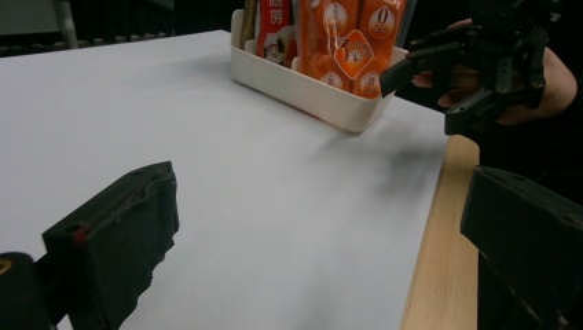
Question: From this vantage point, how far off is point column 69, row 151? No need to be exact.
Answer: 10 inches.

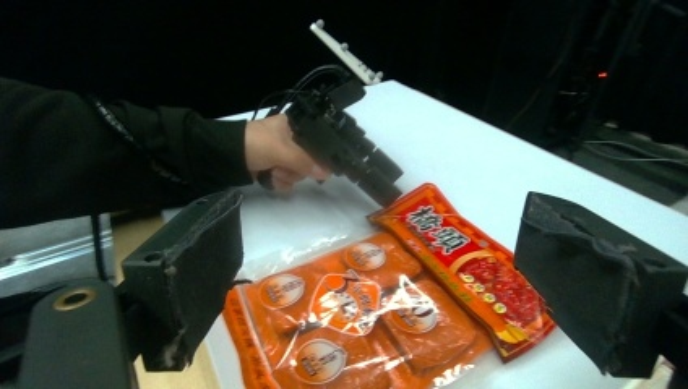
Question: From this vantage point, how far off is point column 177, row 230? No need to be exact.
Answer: 3 inches.

